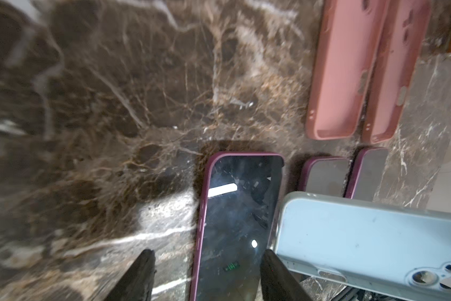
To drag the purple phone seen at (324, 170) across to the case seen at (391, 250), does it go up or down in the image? down
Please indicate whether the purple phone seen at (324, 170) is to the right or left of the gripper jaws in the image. right
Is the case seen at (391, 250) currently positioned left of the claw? no
